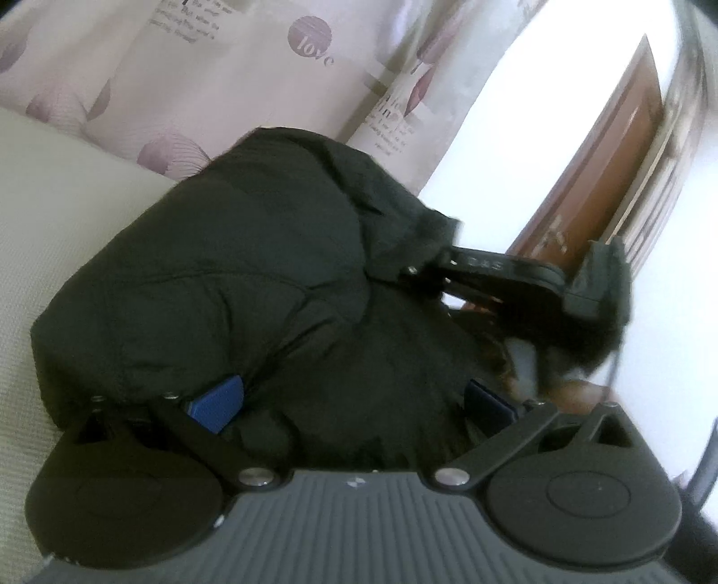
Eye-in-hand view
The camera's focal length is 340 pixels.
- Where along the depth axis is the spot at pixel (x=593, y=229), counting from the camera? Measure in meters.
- 1.063m
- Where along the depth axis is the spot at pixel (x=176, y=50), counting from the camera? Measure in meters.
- 0.319m
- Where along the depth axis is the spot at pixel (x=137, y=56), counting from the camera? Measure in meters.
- 0.295m
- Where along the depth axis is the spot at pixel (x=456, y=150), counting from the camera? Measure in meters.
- 0.683m
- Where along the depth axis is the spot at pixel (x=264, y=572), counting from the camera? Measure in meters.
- 0.035m
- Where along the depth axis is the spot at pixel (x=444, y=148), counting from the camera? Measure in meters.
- 0.642m
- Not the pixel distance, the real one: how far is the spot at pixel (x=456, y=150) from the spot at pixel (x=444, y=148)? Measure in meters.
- 0.059m
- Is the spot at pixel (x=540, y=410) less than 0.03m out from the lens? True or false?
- False
